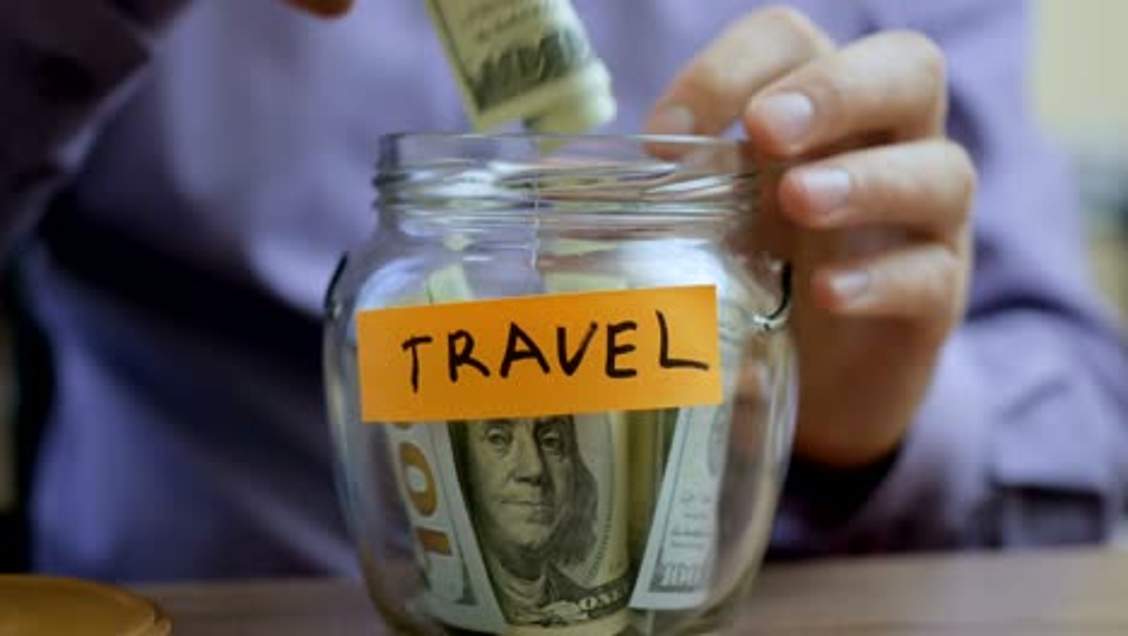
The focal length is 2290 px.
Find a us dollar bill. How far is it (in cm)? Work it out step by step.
Pixel: (692, 487)
Edges: (664, 608), (736, 292)
Span in the image = √((736 − 664)² + (608 − 292)²) = 324 px
Real span ≈ 7.0 cm
Depth = focal length × real span / span in the image = 2290 × 7.0 / 324 = 49.5 cm
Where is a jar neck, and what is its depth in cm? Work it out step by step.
Pixel: (565, 184)
Edges: (377, 184), (762, 189)
Span in the image = √((762 − 377)² + (189 − 184)²) = 385 px
Real span ≈ 8.3 cm
Depth = focal length × real span / span in the image = 2290 × 8.3 / 385 = 49.4 cm
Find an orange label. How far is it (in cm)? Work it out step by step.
Pixel: (541, 355)
Edges: (362, 364), (714, 345)
Span in the image = √((714 − 362)² + (364 − 345)²) = 353 px
Real span ≈ 7.3 cm
Depth = focal length × real span / span in the image = 2290 × 7.3 / 353 = 47.4 cm
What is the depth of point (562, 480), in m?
0.478
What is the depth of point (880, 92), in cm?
56.5
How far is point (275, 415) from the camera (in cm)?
72.4
